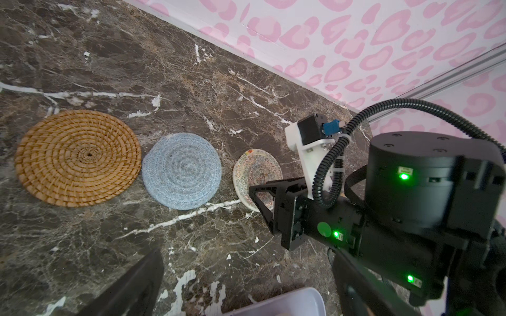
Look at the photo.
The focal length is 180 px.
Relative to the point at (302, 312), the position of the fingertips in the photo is higher.
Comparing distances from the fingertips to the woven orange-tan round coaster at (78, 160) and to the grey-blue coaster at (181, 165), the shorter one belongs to the grey-blue coaster.
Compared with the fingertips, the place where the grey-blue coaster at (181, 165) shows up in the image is higher.
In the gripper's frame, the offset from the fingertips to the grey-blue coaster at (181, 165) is 8.8 cm to the left, 3.3 cm down and 16.0 cm forward.
